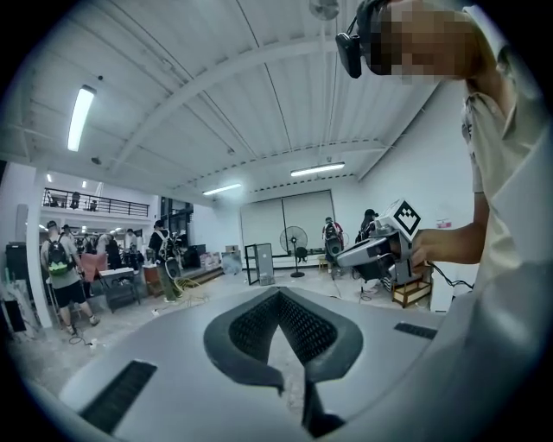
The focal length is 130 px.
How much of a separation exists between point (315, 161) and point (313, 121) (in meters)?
1.291

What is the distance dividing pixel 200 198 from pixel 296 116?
4057mm

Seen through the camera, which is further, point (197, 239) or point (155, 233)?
point (197, 239)

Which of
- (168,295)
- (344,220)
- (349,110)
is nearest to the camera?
(349,110)

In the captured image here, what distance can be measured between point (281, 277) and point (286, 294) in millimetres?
3728

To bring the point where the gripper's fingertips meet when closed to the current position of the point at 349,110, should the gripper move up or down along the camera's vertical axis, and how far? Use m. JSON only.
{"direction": "up", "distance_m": 1.716}

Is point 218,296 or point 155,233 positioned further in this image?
point 218,296

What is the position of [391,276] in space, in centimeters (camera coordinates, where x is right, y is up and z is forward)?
(23.8, -11.2, 20.4)

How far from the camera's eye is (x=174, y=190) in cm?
325.0

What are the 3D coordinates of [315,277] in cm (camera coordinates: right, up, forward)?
(102.5, -144.1, 316.3)

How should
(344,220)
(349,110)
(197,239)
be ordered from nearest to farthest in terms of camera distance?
(349,110) < (344,220) < (197,239)

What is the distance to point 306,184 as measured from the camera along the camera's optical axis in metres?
4.220

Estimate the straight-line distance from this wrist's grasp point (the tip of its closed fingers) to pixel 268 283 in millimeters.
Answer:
3292

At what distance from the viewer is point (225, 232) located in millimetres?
4690

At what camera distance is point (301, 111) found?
4.882 ft

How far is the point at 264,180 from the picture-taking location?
3.794 meters

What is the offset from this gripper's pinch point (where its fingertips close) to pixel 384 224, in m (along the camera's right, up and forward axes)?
(0.228, 0.048, 0.125)

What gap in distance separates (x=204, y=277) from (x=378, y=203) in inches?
212.93

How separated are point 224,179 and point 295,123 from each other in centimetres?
203.1

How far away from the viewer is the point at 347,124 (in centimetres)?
171.6

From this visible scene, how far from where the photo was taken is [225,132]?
1711 mm

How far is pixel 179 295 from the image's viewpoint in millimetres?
2264

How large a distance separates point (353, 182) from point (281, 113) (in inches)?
136.23

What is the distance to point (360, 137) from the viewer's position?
2.026m

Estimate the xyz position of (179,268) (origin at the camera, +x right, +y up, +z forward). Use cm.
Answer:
(-202.5, -95.4, 226.2)

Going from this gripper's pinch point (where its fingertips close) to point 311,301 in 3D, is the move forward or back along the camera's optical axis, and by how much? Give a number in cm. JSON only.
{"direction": "back", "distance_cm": 2.9}

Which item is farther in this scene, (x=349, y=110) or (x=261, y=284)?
(x=261, y=284)
